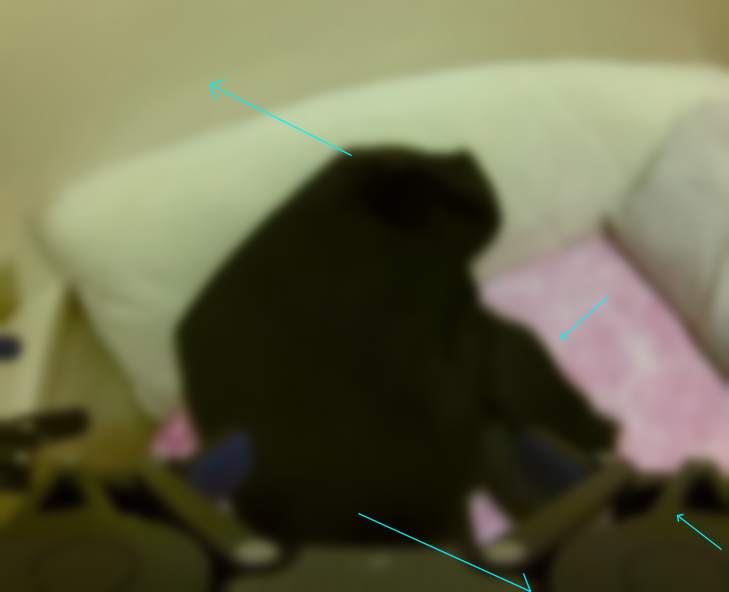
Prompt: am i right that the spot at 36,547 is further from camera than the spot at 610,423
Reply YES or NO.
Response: NO

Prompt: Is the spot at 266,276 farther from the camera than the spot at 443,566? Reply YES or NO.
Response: YES

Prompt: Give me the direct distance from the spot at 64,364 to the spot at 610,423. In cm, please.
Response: Roughly 62.9 cm

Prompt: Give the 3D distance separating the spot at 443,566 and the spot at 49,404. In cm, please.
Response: Roughly 50.2 cm

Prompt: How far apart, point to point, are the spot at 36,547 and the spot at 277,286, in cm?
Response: Roughly 34.1 cm

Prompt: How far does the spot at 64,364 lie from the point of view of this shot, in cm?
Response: Roughly 43.2 cm

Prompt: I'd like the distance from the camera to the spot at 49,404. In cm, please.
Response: Roughly 37.9 cm

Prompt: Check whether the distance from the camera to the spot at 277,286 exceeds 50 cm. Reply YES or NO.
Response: NO

